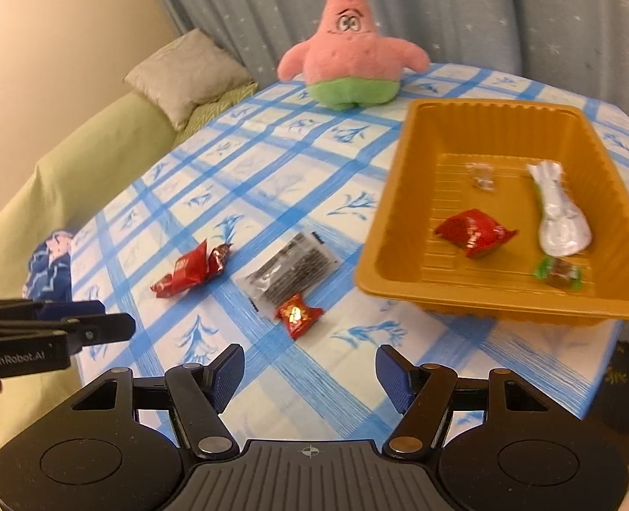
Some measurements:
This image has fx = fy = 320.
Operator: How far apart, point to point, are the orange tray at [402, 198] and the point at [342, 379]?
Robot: 5.9 inches
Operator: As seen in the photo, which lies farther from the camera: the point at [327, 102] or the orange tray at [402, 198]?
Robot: the point at [327, 102]
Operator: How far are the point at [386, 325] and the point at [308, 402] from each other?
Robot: 3.3 inches
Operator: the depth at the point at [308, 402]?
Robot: 8.8 inches
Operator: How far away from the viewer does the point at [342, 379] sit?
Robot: 9.0 inches
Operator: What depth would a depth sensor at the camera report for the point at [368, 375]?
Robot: 8.8 inches
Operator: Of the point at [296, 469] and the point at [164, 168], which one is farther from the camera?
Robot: the point at [164, 168]
